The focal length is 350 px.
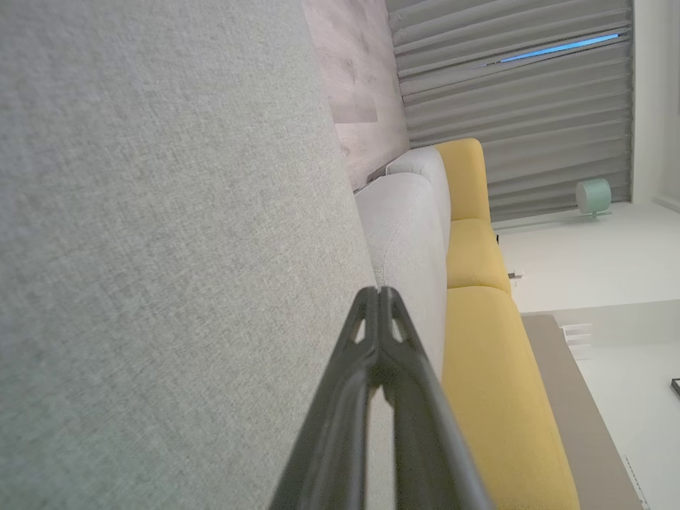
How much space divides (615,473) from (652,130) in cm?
324.7

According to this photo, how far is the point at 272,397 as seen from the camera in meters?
0.18

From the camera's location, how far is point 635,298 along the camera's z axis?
169.5 centimetres

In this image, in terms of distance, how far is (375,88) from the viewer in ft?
7.47

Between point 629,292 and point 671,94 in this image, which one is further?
point 671,94

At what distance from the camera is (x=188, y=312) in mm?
144

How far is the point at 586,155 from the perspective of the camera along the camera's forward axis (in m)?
3.10

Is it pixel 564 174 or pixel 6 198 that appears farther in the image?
pixel 564 174

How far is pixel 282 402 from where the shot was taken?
0.19m

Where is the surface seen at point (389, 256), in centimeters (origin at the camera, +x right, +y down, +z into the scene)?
(9.6, 0.2, 66.8)

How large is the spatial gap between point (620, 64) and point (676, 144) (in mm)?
854

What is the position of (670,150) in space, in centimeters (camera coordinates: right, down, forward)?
(295.6, -95.1, 277.5)

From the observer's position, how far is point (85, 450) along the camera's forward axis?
0.10 m

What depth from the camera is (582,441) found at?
1055mm

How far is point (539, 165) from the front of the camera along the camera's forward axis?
324.8 centimetres

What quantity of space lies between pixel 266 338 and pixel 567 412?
4.745 ft

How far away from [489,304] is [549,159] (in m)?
2.48

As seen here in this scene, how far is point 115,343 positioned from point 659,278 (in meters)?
2.58

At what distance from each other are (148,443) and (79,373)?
0.04 m

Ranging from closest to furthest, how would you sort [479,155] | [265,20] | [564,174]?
[265,20] < [479,155] < [564,174]

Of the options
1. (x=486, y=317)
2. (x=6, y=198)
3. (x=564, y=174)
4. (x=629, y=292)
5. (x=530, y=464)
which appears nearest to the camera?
(x=6, y=198)

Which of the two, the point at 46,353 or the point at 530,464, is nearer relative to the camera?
the point at 46,353

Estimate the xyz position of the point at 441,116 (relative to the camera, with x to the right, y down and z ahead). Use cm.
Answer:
(99.3, -135.6, 334.9)
